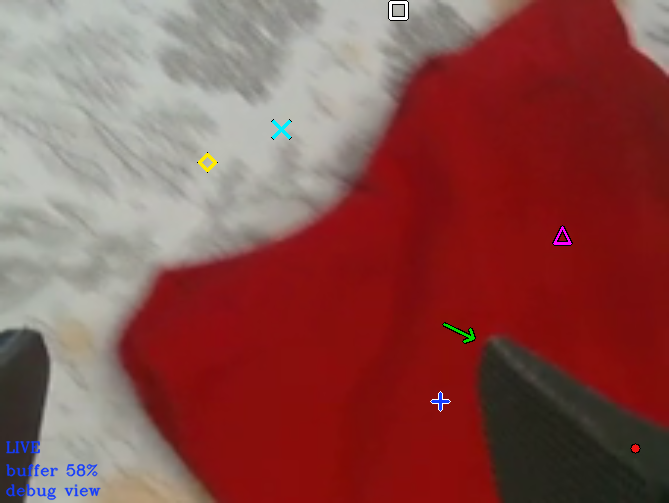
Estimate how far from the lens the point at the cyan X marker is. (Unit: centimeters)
36.7cm
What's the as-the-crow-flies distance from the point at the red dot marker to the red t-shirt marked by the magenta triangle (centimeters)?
28.1cm
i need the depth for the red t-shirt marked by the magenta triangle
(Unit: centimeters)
37.2cm
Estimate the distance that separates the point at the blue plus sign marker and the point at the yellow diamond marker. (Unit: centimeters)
12.6cm
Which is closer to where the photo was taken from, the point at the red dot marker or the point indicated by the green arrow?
the point at the red dot marker
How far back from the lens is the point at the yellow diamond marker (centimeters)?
35.2cm
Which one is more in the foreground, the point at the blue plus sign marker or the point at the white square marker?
the point at the blue plus sign marker
